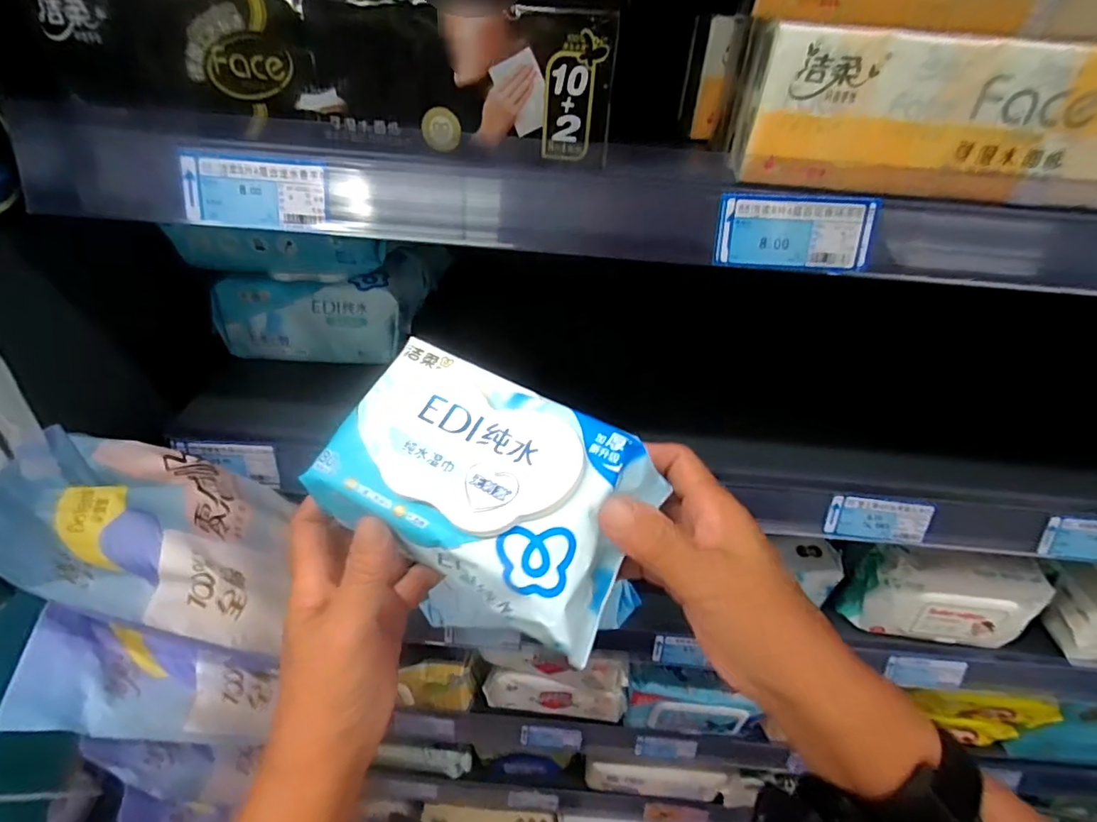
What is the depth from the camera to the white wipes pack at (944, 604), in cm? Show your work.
Edge pixels: (843, 587), (1046, 606)
True size across the line of sight ≈ 21.1 cm
Size in the image = √((1046 - 843)² + (606 - 587)²) = 204 px
Focal length ≈ 540 px
Depth = focal length × true size / size in the image = 540 × 21.1 / 204 = 55.9 cm
